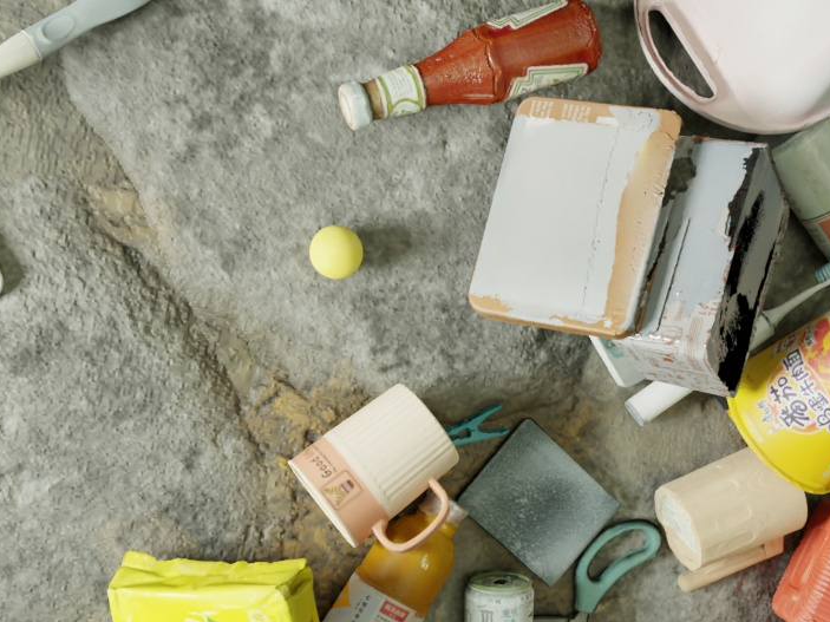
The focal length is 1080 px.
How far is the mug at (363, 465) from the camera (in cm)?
83.2
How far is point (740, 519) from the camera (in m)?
0.911
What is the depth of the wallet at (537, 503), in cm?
92.1
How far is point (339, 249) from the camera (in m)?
0.804
